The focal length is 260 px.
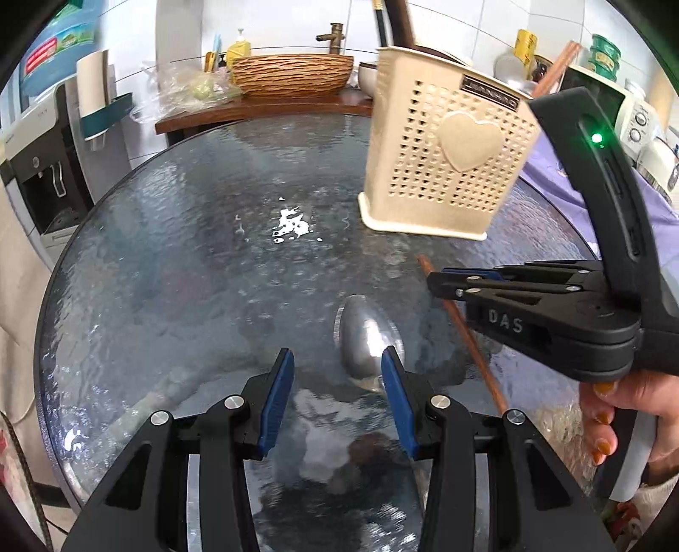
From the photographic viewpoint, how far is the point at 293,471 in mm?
106

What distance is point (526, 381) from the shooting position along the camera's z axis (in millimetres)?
146

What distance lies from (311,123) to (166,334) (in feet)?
1.49

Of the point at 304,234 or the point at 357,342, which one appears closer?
the point at 357,342

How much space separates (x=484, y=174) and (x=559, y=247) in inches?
8.57

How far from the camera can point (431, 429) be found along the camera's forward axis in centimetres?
6.8

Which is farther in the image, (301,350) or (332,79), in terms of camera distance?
(332,79)

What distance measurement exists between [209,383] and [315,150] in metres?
0.33

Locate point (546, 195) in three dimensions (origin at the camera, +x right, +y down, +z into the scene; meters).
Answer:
(0.603, -0.263, 0.545)

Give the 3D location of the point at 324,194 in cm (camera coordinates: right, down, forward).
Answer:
(-1.6, -9.5, 25.9)

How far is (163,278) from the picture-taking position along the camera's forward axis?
0.567 feet

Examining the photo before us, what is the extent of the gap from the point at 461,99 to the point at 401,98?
0.04 metres

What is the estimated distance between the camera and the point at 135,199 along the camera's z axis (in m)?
0.24

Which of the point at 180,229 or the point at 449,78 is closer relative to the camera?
the point at 449,78

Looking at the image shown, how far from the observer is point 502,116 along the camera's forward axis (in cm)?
13.4

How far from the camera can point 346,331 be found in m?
0.14

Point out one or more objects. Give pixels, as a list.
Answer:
- chopstick (467, 335)

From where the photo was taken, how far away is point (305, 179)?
277 millimetres
